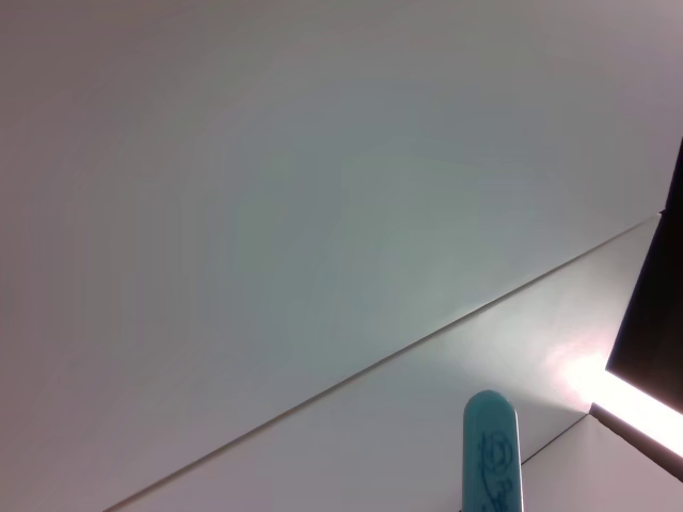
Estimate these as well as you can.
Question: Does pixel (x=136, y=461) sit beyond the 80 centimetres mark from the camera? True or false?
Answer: False

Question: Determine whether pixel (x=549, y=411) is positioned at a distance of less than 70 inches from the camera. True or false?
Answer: True

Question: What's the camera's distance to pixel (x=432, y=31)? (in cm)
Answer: 46.5 centimetres

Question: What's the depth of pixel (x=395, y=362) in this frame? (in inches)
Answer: 25.0 inches

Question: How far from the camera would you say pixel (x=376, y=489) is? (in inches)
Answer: 29.0 inches

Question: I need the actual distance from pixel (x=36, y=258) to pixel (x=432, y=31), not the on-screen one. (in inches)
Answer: 11.9 inches

